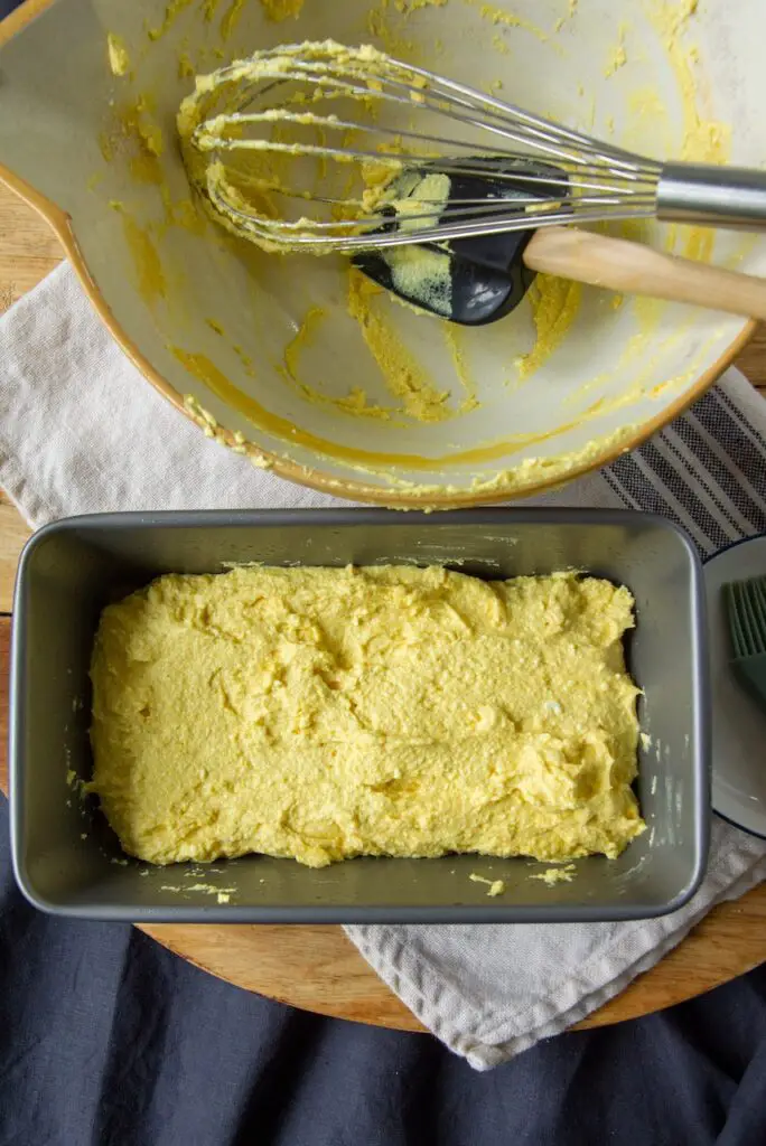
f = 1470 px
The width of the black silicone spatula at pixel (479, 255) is 6.0 centimetres.
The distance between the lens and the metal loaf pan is 54.5 centimetres.
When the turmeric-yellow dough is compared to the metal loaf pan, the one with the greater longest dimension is the metal loaf pan.
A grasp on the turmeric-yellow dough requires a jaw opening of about 10.6 centimetres.
